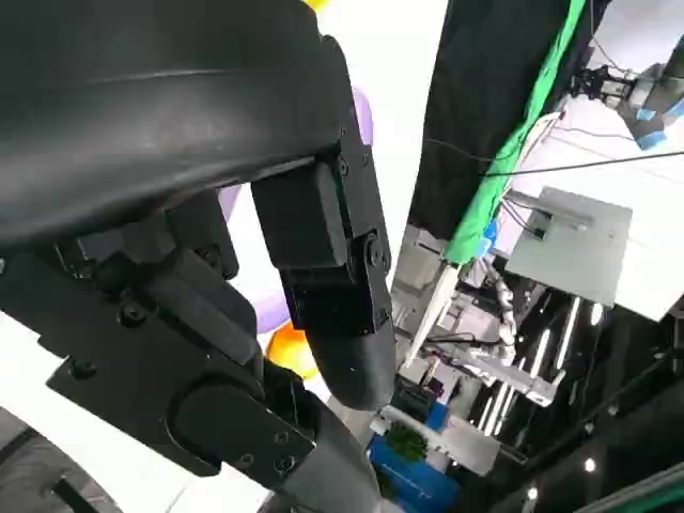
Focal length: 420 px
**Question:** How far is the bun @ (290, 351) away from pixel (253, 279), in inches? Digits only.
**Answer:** 3.2

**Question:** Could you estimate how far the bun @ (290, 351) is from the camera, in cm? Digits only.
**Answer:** 37.6

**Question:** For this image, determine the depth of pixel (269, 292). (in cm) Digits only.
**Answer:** 36.2

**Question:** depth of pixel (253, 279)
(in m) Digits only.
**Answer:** 0.336

